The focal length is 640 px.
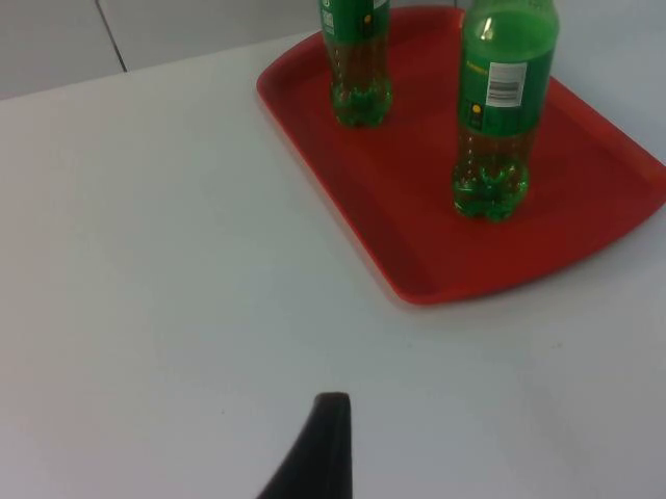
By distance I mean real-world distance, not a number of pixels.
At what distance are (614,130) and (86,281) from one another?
477mm

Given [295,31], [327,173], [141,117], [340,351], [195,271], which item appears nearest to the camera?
[340,351]

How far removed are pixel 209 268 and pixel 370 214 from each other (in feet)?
0.472

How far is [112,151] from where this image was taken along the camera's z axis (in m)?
0.642

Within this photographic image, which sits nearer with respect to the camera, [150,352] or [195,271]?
[150,352]

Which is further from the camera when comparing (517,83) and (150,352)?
(150,352)

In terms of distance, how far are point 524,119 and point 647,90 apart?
25.7 centimetres

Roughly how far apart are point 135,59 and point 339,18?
29.6 cm

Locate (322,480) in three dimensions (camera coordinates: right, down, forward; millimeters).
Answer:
(-2, 28, 81)

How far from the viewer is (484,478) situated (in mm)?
400

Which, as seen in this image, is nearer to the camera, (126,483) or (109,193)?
(126,483)

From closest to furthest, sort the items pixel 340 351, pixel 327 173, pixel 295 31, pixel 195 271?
1. pixel 340 351
2. pixel 195 271
3. pixel 327 173
4. pixel 295 31

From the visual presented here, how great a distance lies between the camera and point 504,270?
496 millimetres

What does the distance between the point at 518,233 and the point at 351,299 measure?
0.149m

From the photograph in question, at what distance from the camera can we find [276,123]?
2.120ft

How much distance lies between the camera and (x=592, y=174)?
1.832 feet

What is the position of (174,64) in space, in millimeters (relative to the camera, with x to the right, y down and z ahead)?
(-186, -224, 734)

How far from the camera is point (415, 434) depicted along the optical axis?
1.386 ft

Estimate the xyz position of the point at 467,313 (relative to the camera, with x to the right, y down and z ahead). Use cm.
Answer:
(9.8, 4.0, 48.0)

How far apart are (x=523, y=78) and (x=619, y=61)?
307 mm

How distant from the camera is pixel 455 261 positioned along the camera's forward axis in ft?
1.669

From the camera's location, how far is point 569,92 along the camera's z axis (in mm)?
615

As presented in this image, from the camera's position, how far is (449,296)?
0.474m
